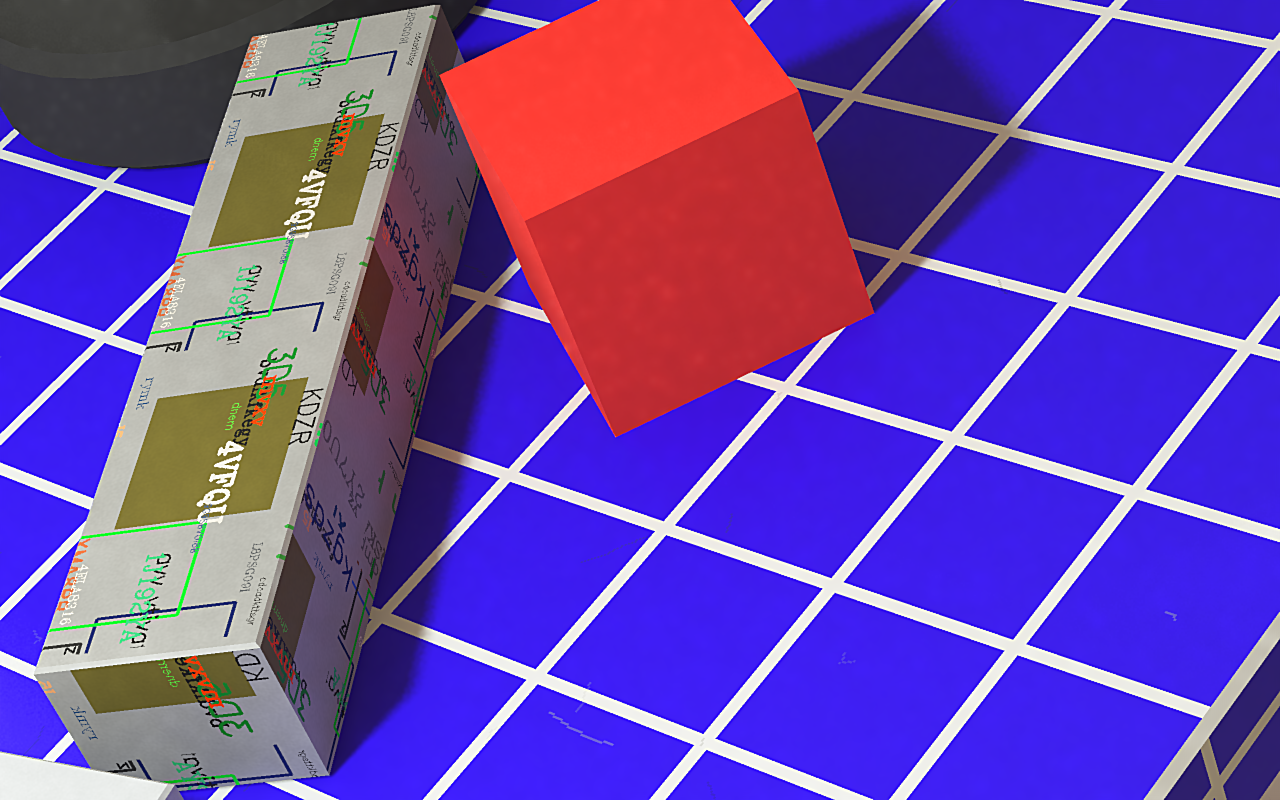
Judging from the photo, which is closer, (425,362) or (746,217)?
(746,217)

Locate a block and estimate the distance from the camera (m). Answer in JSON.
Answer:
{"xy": [660, 198], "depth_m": 0.653}

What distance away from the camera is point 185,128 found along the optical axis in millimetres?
788

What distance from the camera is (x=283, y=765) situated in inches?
25.01

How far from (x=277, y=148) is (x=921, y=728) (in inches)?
8.34

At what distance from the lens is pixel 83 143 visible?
31.55 inches

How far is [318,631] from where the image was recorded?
63.9 cm

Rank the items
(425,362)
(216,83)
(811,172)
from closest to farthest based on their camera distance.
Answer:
(811,172) → (425,362) → (216,83)

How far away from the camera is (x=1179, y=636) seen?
1.963 feet

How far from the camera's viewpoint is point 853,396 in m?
0.670

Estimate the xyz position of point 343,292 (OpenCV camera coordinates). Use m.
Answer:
(-0.060, -0.022, 0.682)

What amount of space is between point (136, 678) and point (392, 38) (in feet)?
0.599

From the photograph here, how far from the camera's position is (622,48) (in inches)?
26.70

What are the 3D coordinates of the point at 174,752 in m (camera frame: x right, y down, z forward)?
(-0.087, 0.066, 0.637)

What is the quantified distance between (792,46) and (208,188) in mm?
137

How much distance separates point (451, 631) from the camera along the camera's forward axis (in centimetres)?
65.6

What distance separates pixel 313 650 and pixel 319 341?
69 mm

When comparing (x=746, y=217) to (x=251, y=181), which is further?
(x=251, y=181)
